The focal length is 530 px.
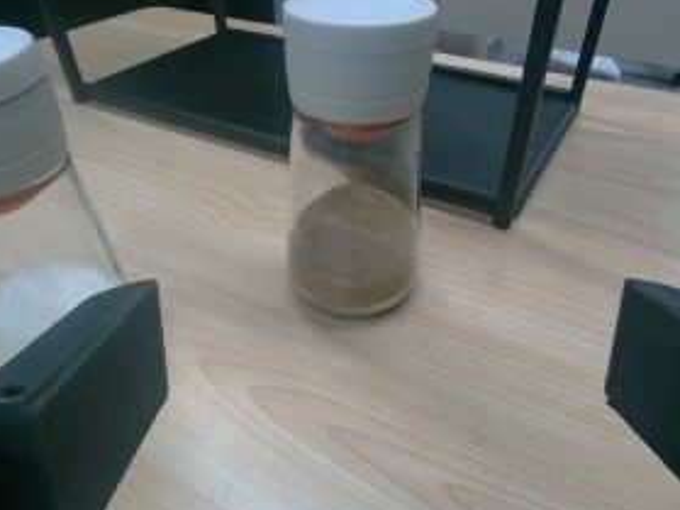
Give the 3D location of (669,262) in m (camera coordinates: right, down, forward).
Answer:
(0.202, 0.005, 0.324)

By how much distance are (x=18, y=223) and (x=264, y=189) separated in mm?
227

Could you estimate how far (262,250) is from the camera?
1.090ft

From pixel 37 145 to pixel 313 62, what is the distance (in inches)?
4.03

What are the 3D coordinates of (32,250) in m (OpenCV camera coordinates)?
(-0.104, -0.002, 0.180)

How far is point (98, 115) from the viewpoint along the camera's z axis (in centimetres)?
49.5

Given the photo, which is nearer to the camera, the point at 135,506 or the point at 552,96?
the point at 135,506

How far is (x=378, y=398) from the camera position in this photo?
0.24m

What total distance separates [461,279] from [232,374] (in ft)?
0.47

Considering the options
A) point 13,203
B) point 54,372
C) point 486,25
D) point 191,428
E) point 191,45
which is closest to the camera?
point 54,372

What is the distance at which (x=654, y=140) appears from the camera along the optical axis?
1.498 ft

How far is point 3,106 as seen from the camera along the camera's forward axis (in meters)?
0.16

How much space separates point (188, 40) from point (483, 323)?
0.58 metres

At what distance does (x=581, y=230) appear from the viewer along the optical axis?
0.35 metres

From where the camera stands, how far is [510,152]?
0.32 metres

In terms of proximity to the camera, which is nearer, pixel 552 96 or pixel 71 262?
pixel 71 262

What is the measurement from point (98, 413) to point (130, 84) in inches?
20.42

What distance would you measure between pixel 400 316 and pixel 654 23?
1.49 m

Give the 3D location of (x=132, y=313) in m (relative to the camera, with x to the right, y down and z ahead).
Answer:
(-0.032, 0.009, 0.082)

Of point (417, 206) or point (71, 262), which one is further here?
point (417, 206)

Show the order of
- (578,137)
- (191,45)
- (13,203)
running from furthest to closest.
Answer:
(191,45), (578,137), (13,203)

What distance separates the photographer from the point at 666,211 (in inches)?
14.54

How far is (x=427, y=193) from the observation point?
38.0 cm
